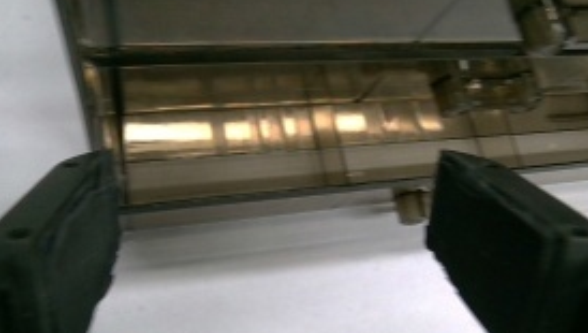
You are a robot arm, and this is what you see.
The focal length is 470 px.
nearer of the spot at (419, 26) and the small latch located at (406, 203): the spot at (419, 26)
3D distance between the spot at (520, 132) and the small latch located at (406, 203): 0.08 m
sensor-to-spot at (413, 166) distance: 0.19 m
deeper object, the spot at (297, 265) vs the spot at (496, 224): the spot at (297, 265)
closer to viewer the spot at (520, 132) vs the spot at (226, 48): the spot at (226, 48)
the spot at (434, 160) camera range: 0.20 m
